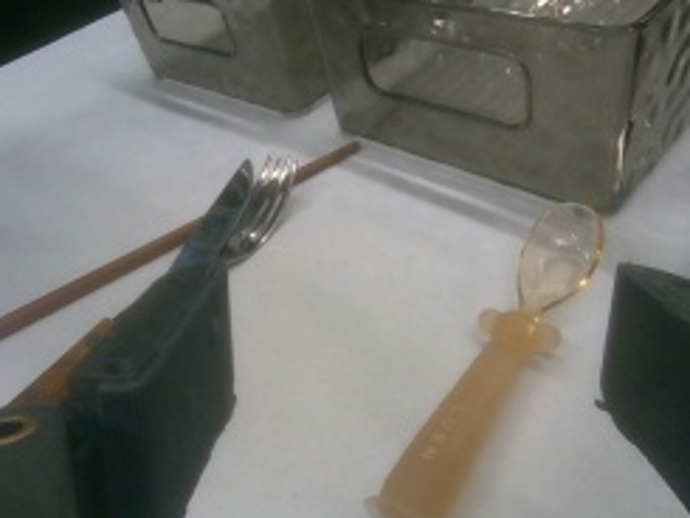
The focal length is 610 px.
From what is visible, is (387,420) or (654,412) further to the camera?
(387,420)

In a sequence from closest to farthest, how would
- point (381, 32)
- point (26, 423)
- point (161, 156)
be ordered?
point (26, 423)
point (381, 32)
point (161, 156)

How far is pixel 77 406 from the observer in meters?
0.068

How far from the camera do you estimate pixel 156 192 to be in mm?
314

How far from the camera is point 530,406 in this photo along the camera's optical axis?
18.4 centimetres

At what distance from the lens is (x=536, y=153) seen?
0.233m

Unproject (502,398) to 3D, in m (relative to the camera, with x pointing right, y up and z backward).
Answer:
(0.047, -0.041, -0.180)

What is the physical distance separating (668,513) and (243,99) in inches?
11.76

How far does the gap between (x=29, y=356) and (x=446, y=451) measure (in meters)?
0.174

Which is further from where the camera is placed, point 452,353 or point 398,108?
point 398,108

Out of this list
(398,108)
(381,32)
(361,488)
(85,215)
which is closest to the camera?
(361,488)

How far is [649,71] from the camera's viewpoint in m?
0.202

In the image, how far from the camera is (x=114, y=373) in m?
0.069

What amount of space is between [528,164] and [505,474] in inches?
4.88

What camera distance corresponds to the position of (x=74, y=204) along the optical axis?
322 mm

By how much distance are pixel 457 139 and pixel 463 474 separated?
147 mm

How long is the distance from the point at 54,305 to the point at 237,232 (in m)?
0.084

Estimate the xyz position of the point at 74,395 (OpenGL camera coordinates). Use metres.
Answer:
(-0.030, -0.015, -0.068)

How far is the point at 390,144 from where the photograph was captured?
296 millimetres

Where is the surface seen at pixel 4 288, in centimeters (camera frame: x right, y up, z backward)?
(-15.6, -1.4, -28.2)

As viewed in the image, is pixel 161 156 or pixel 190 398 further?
pixel 161 156

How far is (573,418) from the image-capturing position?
0.178 meters

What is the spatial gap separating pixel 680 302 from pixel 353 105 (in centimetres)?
23.1
